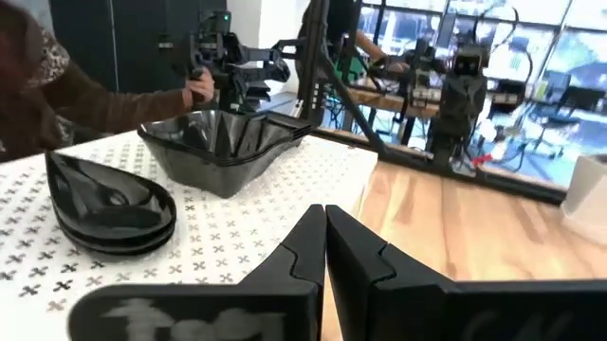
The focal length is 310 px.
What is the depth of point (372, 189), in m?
0.623
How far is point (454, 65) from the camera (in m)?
0.565
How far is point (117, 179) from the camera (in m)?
0.171
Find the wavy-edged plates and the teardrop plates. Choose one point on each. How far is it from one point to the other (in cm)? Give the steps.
Wavy-edged plates: at (223, 142), depth ≈ 27.8 cm
Teardrop plates: at (108, 213), depth ≈ 15.1 cm
Gap across the image ≈ 5.2 cm
Depth gap = 27.8 − 15.1 = 12.7 cm
Total distance = √(gap across the image² + depth gap²) = √(5.2² + 12.7²) = 13.7 cm
